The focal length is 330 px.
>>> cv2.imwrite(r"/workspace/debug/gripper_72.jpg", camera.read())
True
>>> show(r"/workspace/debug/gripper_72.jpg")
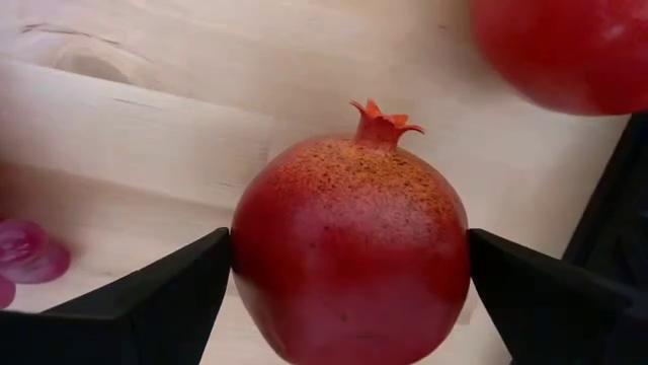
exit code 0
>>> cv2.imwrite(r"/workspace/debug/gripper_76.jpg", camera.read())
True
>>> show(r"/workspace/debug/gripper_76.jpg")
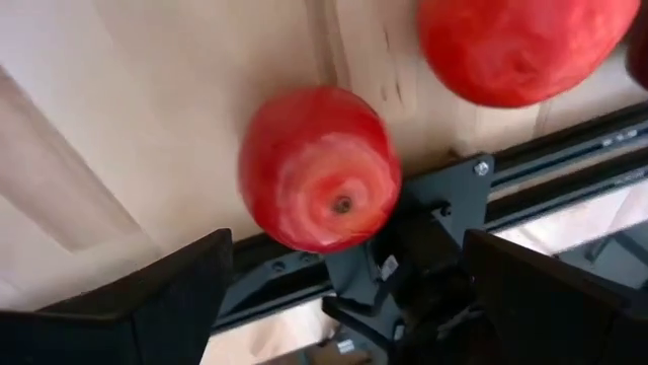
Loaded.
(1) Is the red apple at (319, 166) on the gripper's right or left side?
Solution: It's left for the red apple at (319, 166).
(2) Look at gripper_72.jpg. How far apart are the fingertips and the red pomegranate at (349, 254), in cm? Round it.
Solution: The fingertips are 3 cm from the red pomegranate at (349, 254).
